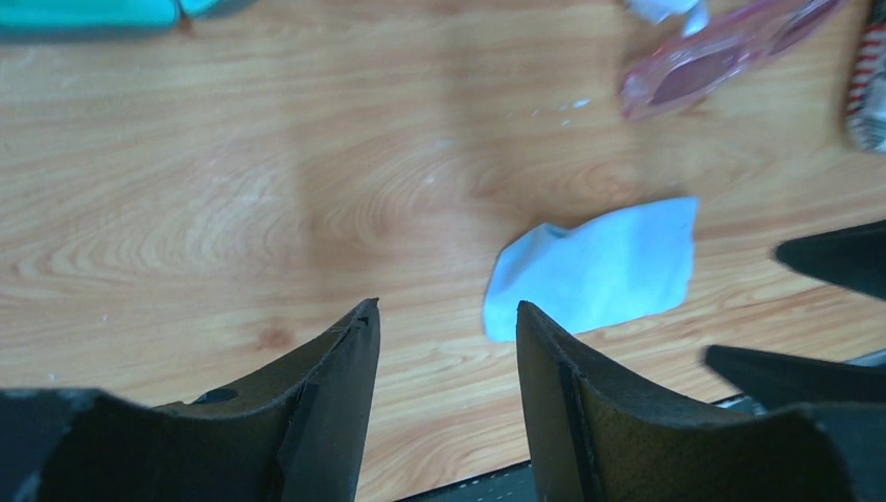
[INFO] distance, fingertips to the light blue cloth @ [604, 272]: 14.5 cm.
